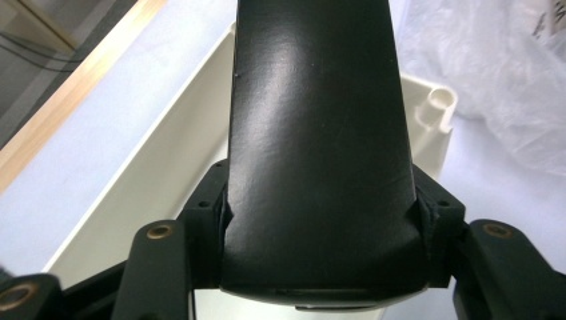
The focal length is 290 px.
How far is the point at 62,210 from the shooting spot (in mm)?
297

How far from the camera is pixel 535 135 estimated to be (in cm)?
23.5

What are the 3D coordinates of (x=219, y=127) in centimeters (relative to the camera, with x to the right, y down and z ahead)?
(-6.3, -3.3, 28.9)

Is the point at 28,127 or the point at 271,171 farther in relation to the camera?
the point at 28,127

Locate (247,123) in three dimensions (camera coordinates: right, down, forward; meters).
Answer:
(-0.011, -0.011, 0.088)

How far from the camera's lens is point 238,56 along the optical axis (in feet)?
0.316

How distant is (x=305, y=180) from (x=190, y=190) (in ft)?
0.742

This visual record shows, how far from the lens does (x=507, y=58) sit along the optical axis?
23.5cm

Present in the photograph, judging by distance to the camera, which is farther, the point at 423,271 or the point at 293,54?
the point at 293,54

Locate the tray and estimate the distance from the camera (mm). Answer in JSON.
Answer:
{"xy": [166, 160], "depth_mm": 247}

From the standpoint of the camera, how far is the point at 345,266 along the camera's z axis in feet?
0.244

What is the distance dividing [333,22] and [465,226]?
0.075 metres

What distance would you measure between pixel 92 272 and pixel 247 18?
0.771ft

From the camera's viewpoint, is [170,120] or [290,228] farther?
[170,120]

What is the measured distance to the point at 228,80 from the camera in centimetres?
27.0

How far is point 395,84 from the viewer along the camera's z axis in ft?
0.299

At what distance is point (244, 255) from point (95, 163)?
306 mm

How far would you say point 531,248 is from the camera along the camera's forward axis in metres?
0.061
